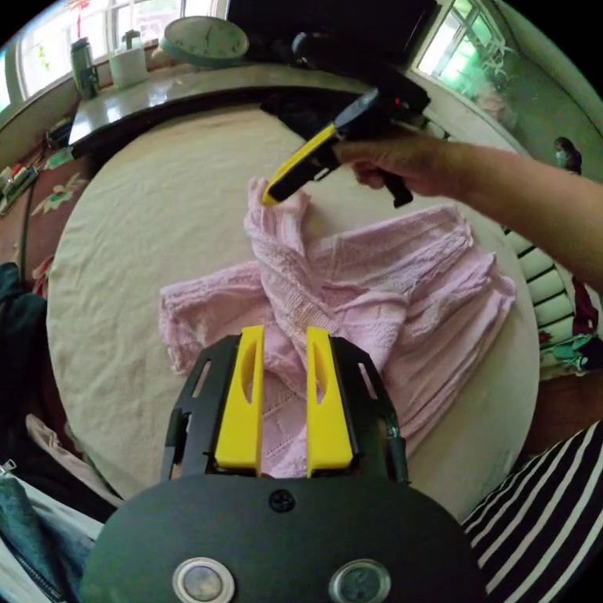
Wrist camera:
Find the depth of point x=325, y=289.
About 23.8 centimeters from the camera.
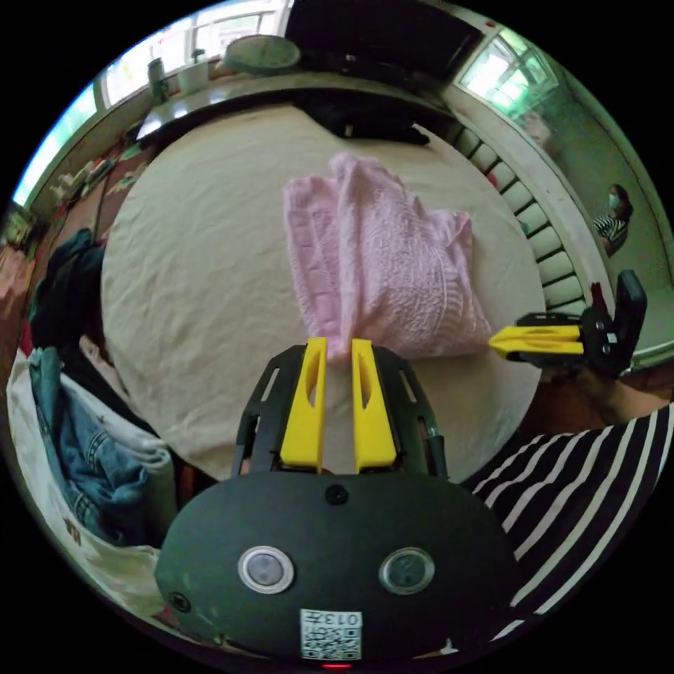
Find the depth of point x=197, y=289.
About 19.8 centimeters from the camera.
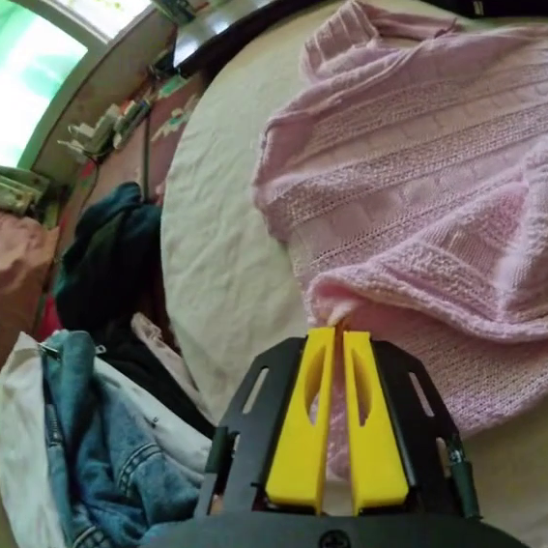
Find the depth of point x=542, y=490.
About 7.8 centimeters from the camera.
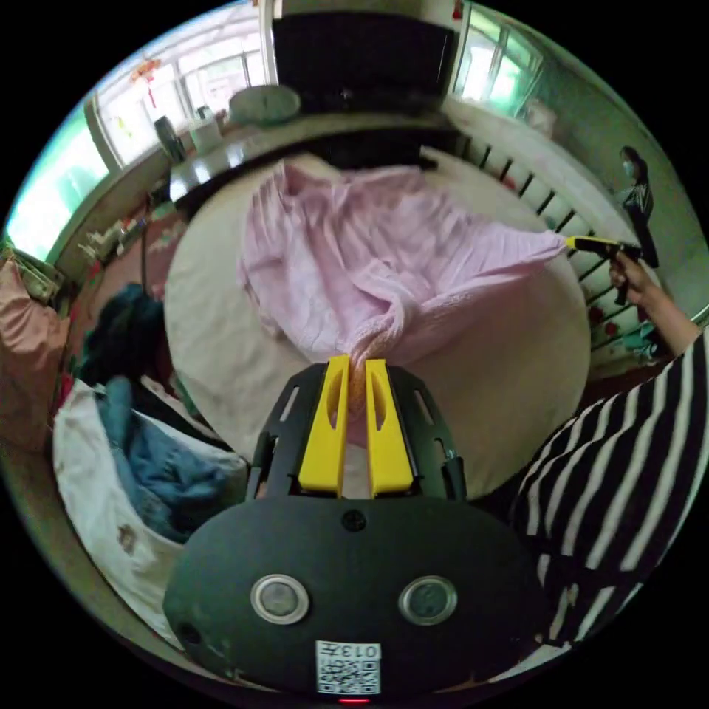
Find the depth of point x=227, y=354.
About 27.2 centimeters from the camera.
